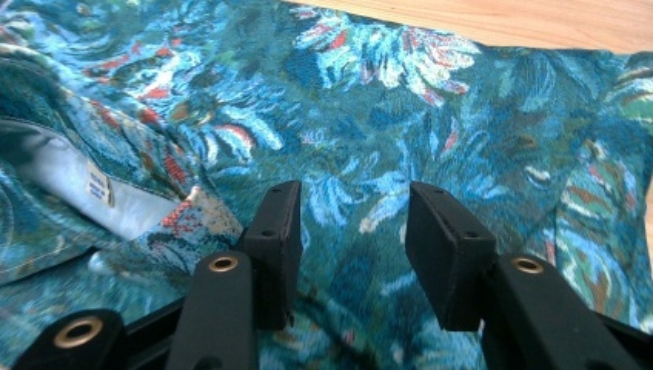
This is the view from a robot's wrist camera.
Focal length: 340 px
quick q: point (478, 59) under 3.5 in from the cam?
no
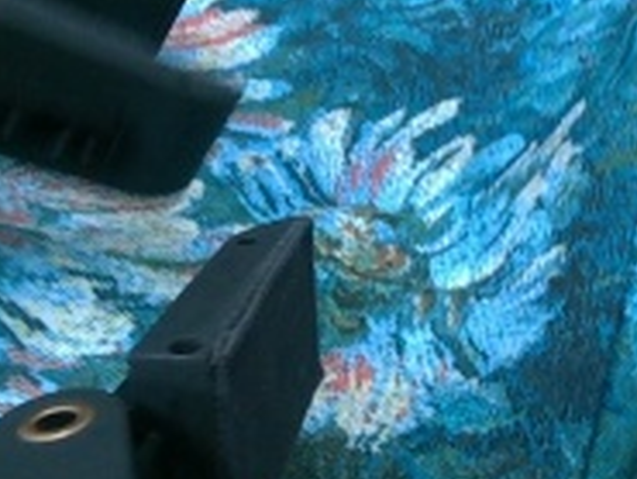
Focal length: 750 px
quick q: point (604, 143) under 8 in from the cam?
yes
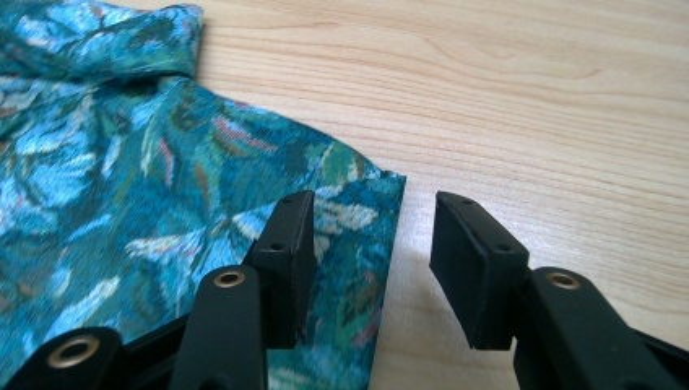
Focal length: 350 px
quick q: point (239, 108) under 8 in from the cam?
yes
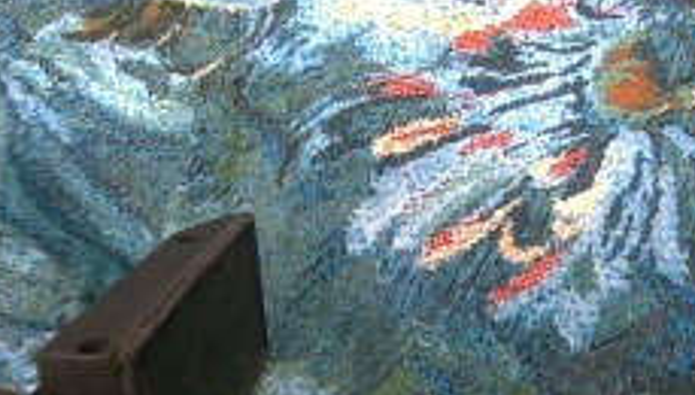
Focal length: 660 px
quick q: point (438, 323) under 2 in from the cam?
no
